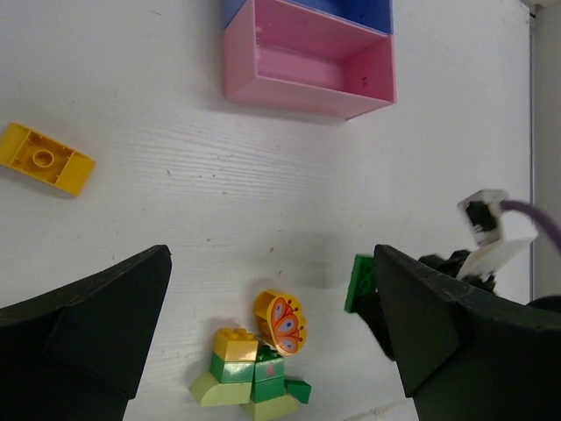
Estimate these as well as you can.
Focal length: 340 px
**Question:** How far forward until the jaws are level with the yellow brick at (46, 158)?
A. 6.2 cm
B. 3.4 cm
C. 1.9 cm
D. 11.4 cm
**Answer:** D

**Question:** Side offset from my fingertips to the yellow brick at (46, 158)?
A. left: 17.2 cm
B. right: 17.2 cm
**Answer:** A

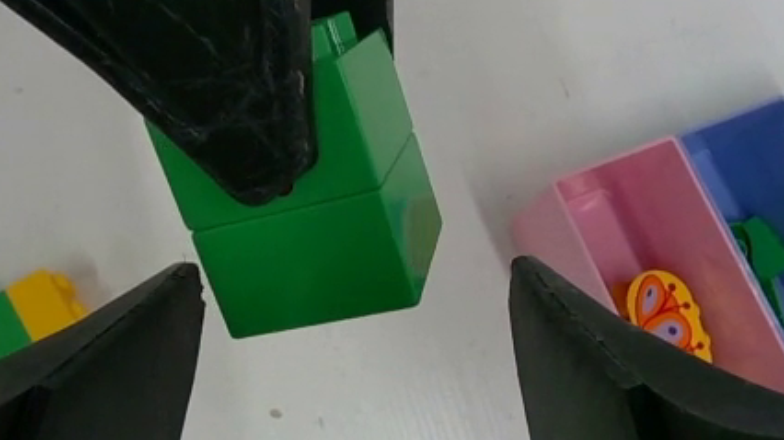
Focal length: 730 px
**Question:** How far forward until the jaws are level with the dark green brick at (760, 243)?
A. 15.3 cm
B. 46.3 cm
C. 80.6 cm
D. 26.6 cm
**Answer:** A

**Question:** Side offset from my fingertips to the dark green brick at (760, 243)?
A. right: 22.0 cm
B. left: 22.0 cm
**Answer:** A

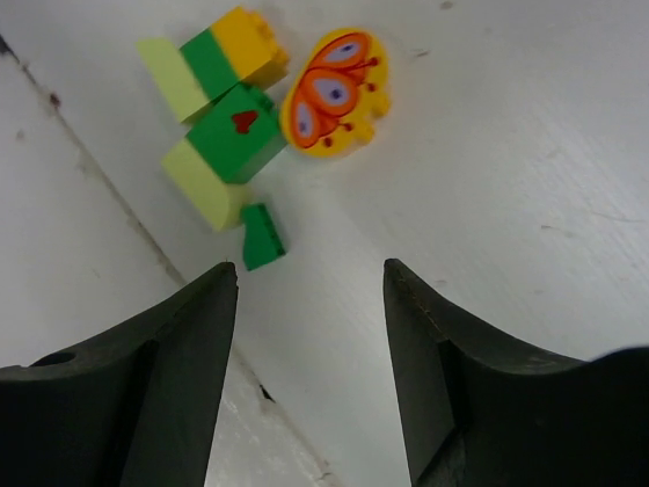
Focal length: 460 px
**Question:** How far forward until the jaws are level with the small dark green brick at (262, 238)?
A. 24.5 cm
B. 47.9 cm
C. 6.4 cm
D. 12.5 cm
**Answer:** C

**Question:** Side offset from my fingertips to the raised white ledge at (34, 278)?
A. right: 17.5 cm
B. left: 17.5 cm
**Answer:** B

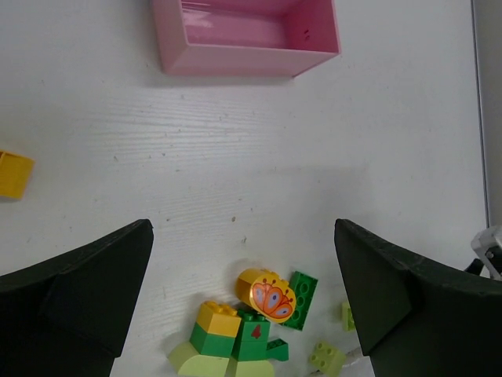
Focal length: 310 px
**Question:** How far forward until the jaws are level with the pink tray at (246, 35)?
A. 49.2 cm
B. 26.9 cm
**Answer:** B

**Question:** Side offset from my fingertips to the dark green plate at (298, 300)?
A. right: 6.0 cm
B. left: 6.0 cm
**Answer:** A

